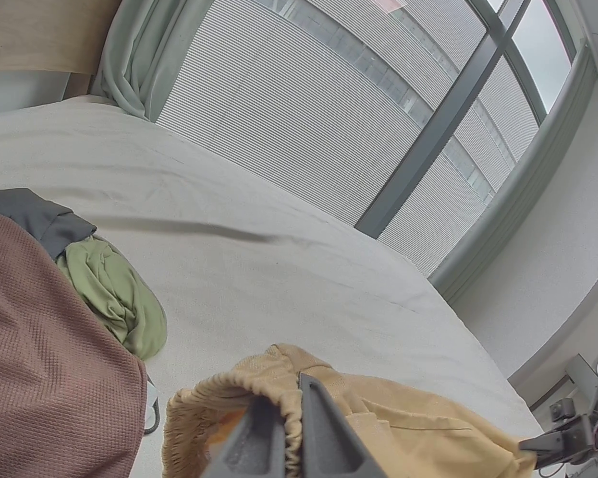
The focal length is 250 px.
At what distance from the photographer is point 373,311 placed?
1.951 feet

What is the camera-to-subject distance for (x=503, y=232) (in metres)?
1.629

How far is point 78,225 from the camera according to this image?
0.718 ft

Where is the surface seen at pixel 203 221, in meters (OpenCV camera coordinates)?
(-0.187, -0.034, 0.466)

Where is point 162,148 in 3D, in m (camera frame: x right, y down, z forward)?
(-0.431, -0.292, 0.704)

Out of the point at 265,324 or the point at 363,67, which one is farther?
the point at 363,67

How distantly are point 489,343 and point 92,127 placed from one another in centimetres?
252.2

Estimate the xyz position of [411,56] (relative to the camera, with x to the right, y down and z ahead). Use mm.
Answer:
(628, -1006, 1128)

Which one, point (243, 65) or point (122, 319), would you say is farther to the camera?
point (243, 65)

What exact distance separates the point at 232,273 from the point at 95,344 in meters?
0.256

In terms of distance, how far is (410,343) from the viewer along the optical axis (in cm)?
55.7

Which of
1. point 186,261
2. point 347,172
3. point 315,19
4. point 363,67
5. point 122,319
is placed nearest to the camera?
point 122,319

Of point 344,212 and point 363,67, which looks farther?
point 344,212

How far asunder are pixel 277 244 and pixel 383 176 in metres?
1.128

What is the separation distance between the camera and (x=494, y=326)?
1.567m

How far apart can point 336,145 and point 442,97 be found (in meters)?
0.775

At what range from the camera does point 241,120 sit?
3.614 feet

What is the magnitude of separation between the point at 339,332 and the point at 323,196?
1.088 meters

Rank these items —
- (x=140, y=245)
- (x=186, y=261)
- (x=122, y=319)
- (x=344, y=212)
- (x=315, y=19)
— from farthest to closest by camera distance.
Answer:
(x=344, y=212) → (x=315, y=19) → (x=186, y=261) → (x=140, y=245) → (x=122, y=319)

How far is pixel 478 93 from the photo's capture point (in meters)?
1.168

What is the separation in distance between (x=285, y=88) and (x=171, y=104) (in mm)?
534

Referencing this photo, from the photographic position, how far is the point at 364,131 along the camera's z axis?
1.299 metres

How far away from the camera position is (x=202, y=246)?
1.353ft
